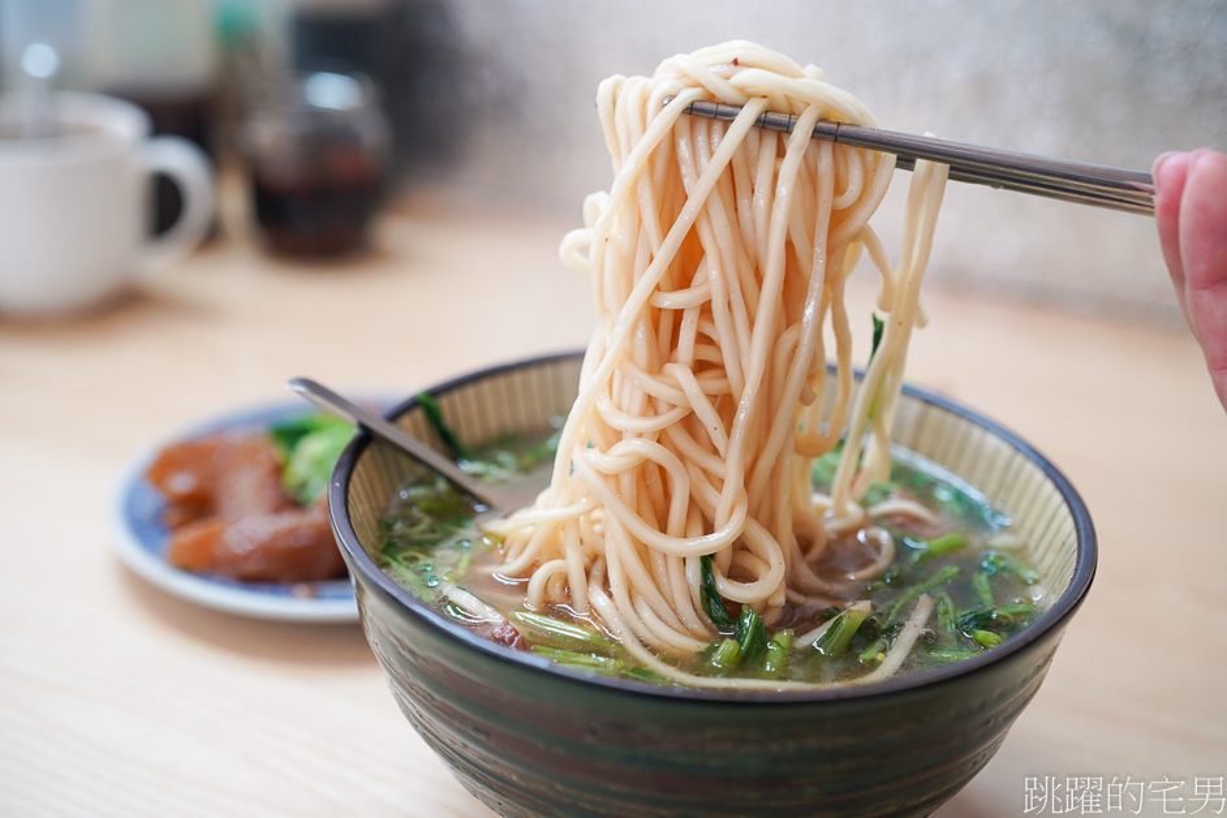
- the glass bottle with dark liquid at pixel (317, 166) width, estimated (centimeters): 7
- the blue and white plate vs the chopped green onion at pixel (562, 629) nearer camera: chopped green onion
